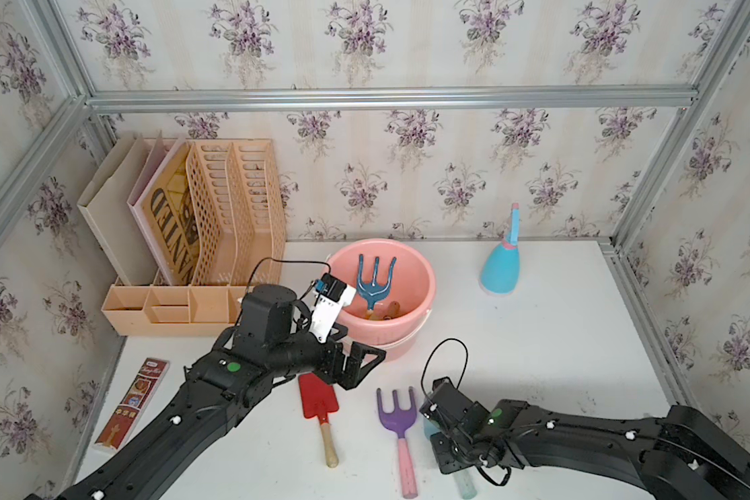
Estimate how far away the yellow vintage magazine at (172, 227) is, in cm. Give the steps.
Opposite edges: (164, 172), (179, 282)
Physical size: about 22.6 cm
Size in the image = sqrt((179 - 164)^2 + (282 - 172)^2) = 111 px
Focal length: about 490 px
Distance = focal length * physical size / size in the image = 490 * 22.6 / 111 = 99.8 cm
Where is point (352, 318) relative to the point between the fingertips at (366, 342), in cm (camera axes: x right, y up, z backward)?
-2.6, 3.3, -8.7
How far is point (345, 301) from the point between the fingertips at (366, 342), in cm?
10.6
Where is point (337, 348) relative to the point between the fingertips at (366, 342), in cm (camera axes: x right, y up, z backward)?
-3.9, 0.4, 10.3
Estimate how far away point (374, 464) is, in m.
0.875
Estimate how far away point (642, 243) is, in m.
1.208
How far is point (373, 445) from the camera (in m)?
0.895
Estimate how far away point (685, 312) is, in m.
1.060
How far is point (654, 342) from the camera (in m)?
1.072
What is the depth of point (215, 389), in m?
0.549
